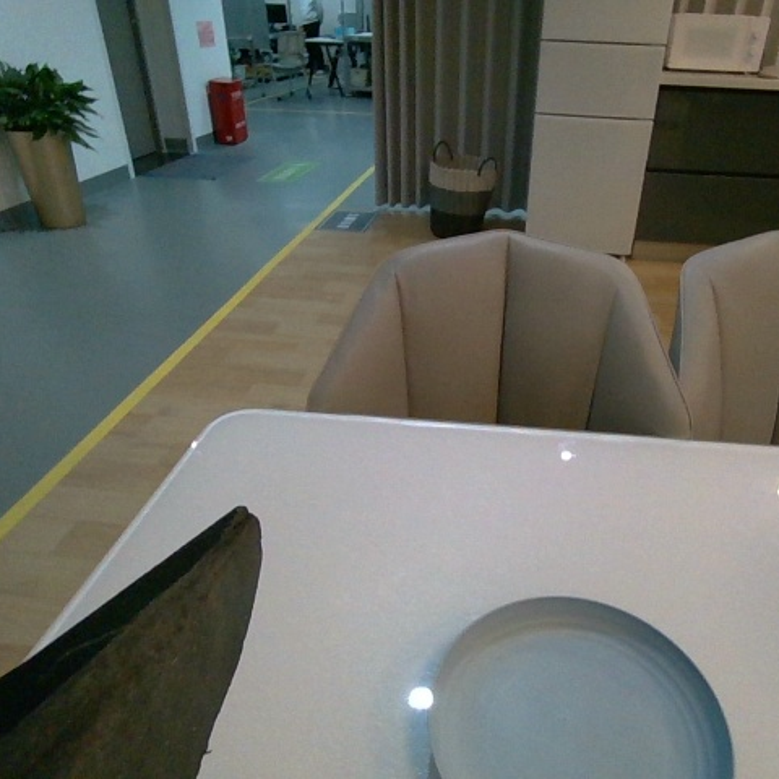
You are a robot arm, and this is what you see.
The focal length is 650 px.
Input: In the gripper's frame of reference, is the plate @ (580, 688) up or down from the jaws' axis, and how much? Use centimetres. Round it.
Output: Move 34 centimetres down.
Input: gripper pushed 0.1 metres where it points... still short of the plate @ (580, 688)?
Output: Yes.
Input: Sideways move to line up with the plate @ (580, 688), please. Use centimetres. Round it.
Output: My estimate is 7 centimetres right.
